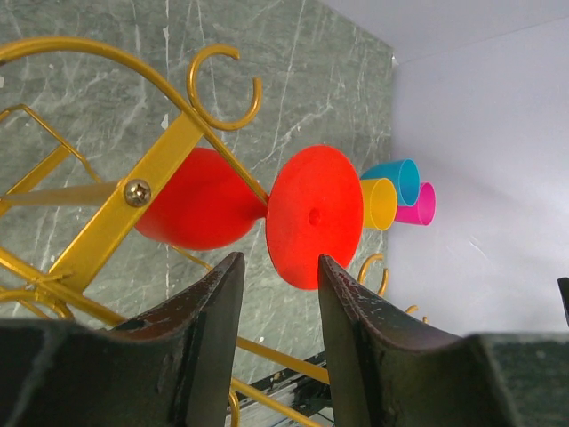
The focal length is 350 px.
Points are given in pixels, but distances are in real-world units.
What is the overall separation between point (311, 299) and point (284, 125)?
13.33 inches

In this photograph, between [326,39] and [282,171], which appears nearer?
[282,171]

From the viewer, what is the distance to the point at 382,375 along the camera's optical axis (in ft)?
0.207

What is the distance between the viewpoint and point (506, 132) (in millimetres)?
737

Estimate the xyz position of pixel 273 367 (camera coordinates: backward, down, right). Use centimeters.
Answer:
(-62.8, 27.5, -1.9)

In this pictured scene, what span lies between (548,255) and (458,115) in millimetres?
359

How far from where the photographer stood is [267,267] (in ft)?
1.989

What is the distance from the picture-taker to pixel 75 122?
0.392 metres

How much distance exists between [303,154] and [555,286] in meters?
0.760

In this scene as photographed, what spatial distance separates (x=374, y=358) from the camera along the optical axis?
0.220 feet

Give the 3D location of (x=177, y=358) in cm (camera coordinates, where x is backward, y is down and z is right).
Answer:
(-6.6, 2.7, -2.0)

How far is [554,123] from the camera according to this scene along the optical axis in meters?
0.679

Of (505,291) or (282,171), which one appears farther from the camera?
(505,291)

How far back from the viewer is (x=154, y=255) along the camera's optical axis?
0.464 metres

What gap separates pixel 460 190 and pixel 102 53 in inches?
33.09

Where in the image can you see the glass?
(206, 200)

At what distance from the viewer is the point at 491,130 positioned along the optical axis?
75.8 centimetres

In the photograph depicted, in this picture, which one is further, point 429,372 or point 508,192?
point 508,192
